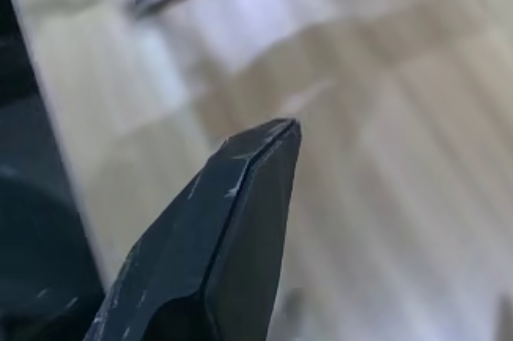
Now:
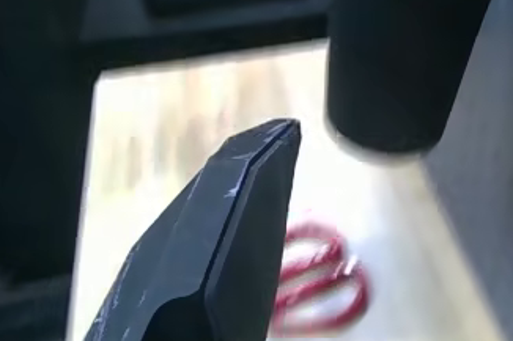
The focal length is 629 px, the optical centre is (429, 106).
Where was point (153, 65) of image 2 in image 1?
out of view
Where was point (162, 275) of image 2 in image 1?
on the gripper
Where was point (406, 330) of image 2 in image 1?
out of view
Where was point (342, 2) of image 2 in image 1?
out of view
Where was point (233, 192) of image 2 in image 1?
on the gripper
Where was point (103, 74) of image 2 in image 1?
out of view
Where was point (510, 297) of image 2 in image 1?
out of view
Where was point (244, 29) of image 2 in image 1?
out of view
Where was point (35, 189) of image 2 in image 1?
out of view
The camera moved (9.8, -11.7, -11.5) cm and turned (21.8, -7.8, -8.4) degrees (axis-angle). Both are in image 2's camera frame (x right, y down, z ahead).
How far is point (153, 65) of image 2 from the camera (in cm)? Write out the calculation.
In image 1: out of view, so can't triangulate
Depth by eye ~ 94.9 cm
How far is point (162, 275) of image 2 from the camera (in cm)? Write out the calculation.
In image 1: it moves with the camera, so can't triangulate
Depth by eye ~ 8.1 cm
